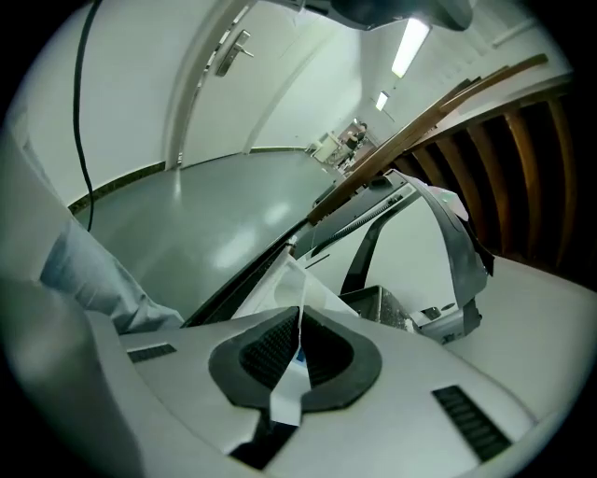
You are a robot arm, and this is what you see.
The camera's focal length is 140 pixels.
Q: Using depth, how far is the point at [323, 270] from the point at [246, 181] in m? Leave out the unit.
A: 1.49
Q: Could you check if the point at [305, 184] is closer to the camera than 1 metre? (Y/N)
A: N.
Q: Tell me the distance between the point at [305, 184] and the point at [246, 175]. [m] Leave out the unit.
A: 1.09
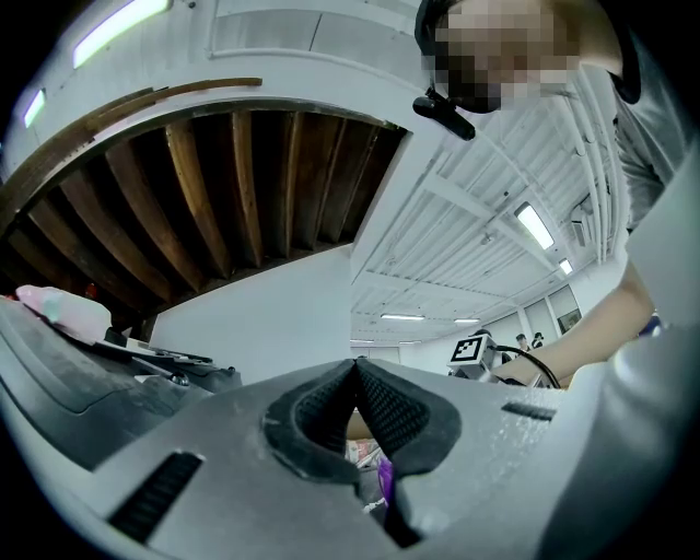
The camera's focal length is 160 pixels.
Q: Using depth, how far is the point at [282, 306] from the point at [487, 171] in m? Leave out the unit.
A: 2.30
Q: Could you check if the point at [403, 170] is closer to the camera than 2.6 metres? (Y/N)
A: Y.
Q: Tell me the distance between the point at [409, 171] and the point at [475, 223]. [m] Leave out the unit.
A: 1.31
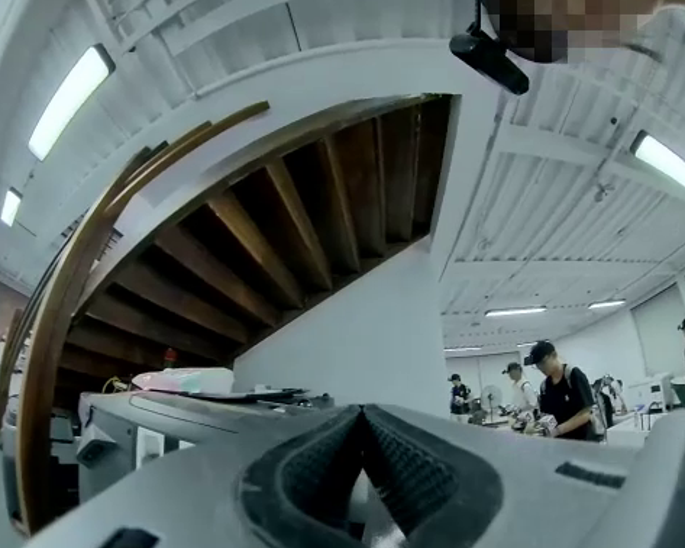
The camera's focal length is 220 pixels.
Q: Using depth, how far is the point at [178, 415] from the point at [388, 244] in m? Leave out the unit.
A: 1.87
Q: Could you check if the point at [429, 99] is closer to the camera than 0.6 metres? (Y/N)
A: N.
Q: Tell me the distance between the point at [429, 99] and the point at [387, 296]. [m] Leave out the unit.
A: 1.41
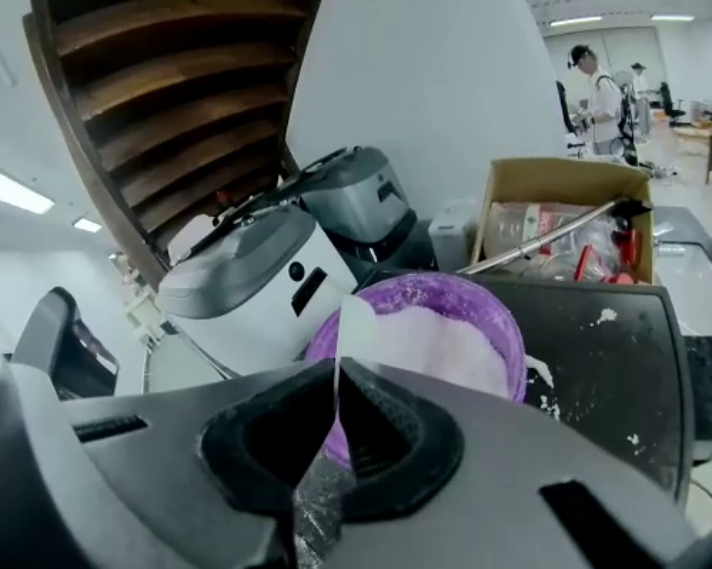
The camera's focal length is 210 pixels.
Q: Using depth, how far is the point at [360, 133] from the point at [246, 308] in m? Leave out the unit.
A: 1.26
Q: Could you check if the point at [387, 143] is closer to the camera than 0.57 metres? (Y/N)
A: N.
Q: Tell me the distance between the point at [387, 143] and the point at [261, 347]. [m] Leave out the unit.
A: 1.26
